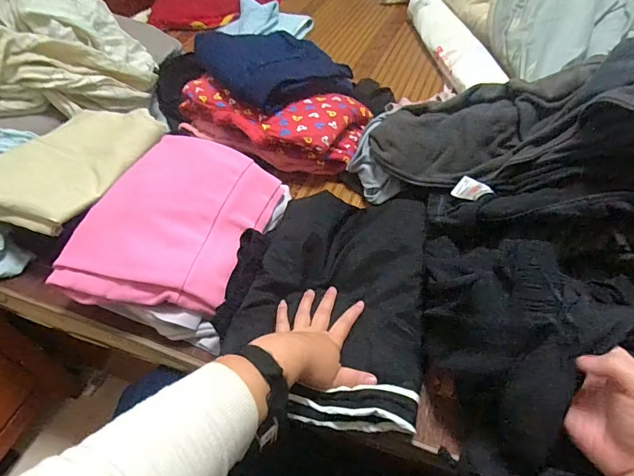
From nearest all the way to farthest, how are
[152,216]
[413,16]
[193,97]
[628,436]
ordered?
[628,436] < [152,216] < [193,97] < [413,16]

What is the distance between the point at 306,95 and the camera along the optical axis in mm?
766

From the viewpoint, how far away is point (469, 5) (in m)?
1.046

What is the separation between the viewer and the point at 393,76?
1.008 meters

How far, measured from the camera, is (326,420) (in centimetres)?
45.6

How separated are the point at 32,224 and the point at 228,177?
0.290 m

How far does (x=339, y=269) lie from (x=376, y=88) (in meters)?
0.498

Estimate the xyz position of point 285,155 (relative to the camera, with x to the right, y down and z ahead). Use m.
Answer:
(-0.061, -0.161, 0.785)

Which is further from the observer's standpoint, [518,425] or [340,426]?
[340,426]

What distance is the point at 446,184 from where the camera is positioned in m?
0.628

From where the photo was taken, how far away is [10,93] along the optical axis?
0.711 metres

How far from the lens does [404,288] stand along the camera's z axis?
0.545 meters

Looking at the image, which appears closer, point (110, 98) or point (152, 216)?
point (152, 216)

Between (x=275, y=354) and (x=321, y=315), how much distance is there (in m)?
0.149

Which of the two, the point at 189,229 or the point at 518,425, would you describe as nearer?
the point at 518,425

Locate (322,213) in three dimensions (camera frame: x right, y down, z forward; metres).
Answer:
(0.008, -0.036, 0.593)

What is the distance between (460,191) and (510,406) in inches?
12.52

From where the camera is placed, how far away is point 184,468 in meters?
0.295

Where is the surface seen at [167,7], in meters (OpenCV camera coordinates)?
(-0.465, -0.716, 1.245)

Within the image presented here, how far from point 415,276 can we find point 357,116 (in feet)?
1.282

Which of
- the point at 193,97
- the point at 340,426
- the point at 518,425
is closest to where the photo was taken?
the point at 518,425

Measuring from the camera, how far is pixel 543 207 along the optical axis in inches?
20.24

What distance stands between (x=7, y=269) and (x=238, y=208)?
0.401 m
